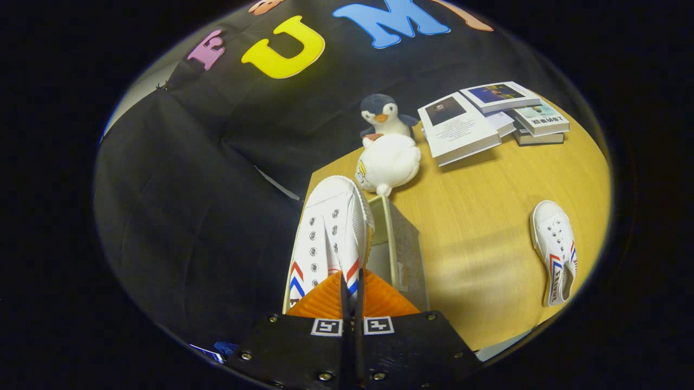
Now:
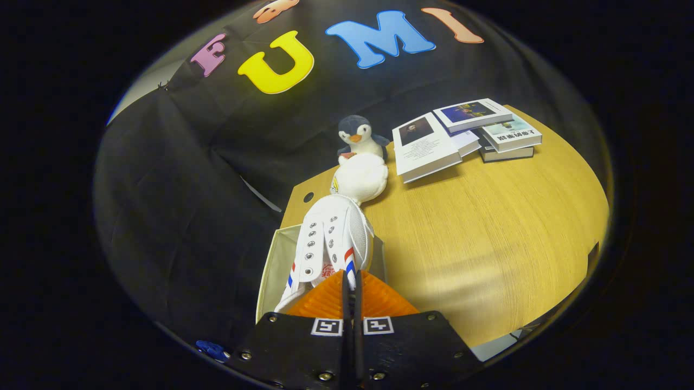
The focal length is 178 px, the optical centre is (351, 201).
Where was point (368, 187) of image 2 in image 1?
[400, 171]
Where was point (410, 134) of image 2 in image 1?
[439, 114]
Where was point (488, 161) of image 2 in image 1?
[524, 145]
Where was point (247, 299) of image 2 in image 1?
[271, 297]
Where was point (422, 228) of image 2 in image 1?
[463, 216]
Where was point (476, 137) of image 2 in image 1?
[511, 119]
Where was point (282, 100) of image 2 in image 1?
[294, 85]
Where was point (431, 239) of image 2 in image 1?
[473, 228]
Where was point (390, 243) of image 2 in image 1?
[427, 232]
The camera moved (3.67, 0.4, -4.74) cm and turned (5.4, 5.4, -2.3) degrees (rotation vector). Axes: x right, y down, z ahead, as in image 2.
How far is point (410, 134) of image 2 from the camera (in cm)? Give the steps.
In image 1: (439, 114)
Lens distortion: too large to triangulate
Depth by eye ≈ 51.1 cm
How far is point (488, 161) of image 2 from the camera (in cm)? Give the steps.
In image 1: (524, 145)
Lens distortion: too large to triangulate
Depth by eye ≈ 37.3 cm
